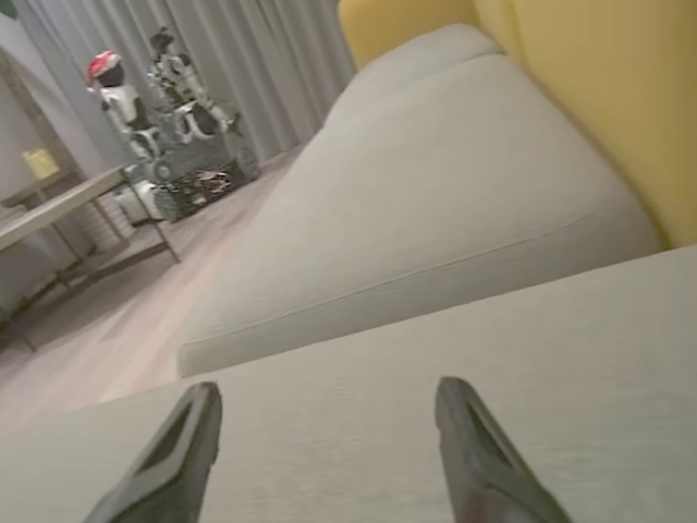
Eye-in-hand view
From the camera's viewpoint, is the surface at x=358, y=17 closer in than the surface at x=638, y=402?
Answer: No
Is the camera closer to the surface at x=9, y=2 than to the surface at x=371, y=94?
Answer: No
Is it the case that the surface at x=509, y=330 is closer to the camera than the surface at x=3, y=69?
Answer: Yes
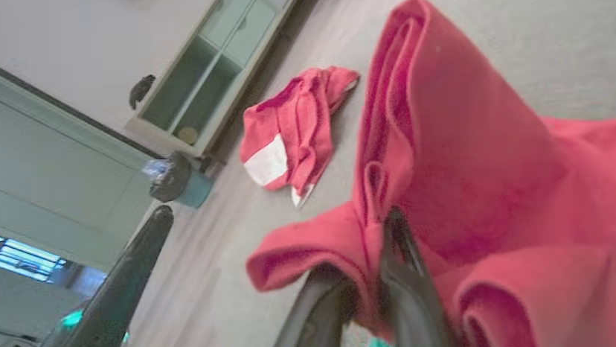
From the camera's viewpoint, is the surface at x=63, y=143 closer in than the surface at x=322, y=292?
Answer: No
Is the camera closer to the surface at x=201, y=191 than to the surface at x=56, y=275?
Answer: Yes
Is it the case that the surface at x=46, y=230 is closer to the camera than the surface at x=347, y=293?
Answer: No
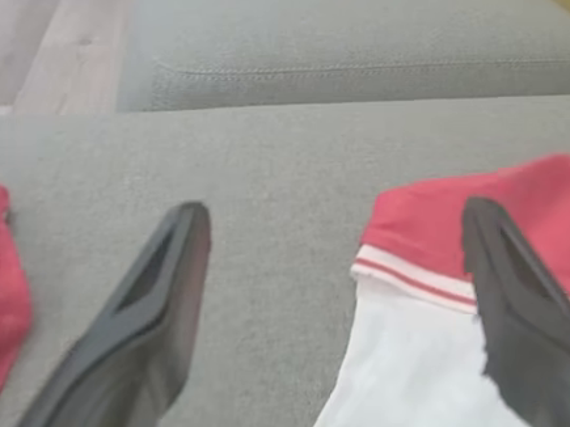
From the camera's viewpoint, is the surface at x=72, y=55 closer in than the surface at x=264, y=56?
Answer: No
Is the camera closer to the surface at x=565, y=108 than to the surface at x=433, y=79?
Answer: Yes
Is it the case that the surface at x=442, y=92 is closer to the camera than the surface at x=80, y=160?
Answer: No
